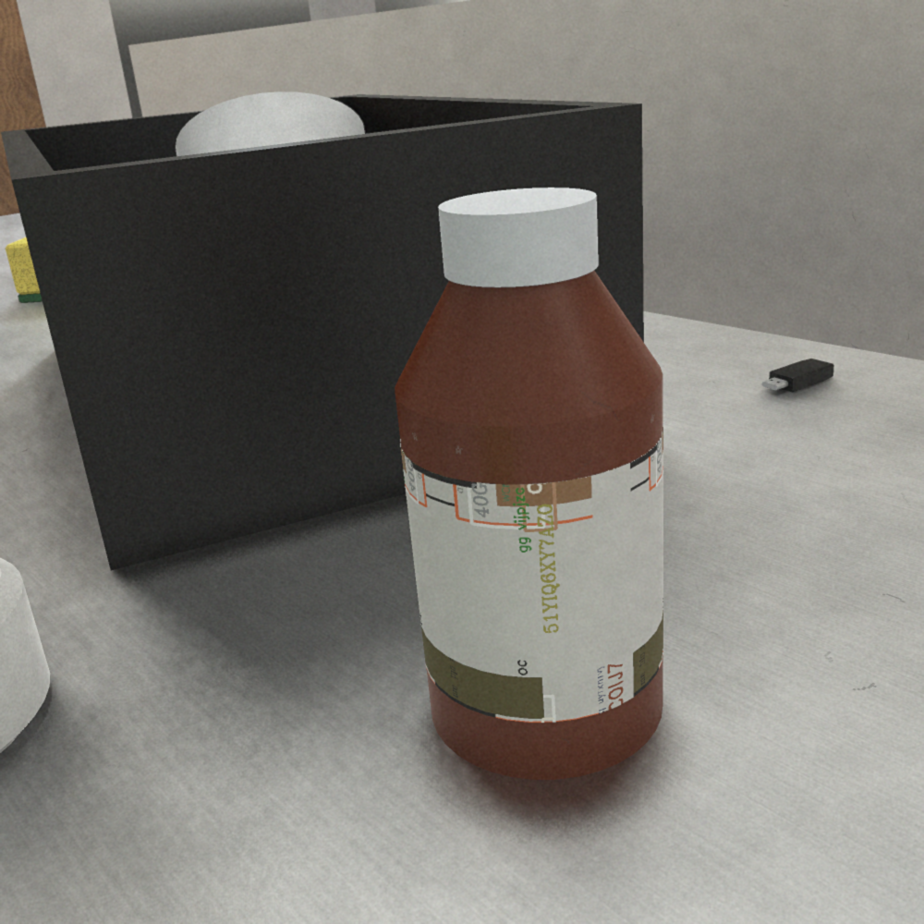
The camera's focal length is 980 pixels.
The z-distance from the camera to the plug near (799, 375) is 0.405 meters.
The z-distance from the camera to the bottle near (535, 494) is 0.181 meters.
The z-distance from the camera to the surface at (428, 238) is 0.317 meters.
